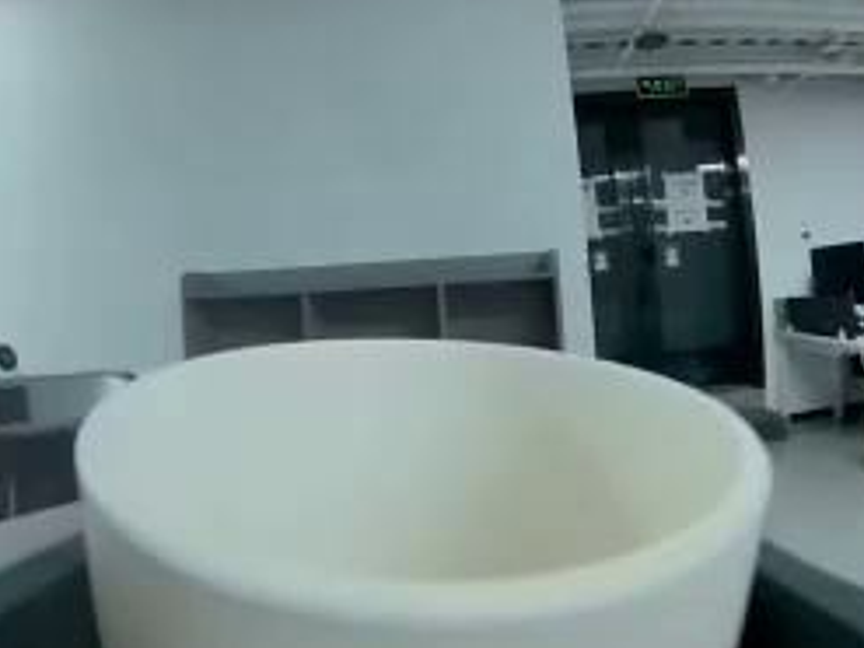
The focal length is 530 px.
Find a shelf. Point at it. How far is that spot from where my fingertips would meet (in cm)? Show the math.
Where the fingertips would meet: at (381, 497), depth ≈ 10.7 cm
Shelf: at (369, 306), depth ≈ 126.3 cm
Ahead = object depth - fingertip depth = 126.3 - 10.7 = 115.6 cm
Right of the fingertips ≈ -10.1 cm
Down from the fingertips ≈ 8.6 cm
Total distance = sqrt(ahead^2 + right^2 + down^2) = sqrt(115.6^2 + (-10.1)^2 + 8.6^2) = 116.4 cm
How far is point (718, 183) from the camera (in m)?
3.843
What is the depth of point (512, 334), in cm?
123.0
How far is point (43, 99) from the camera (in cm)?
146.7
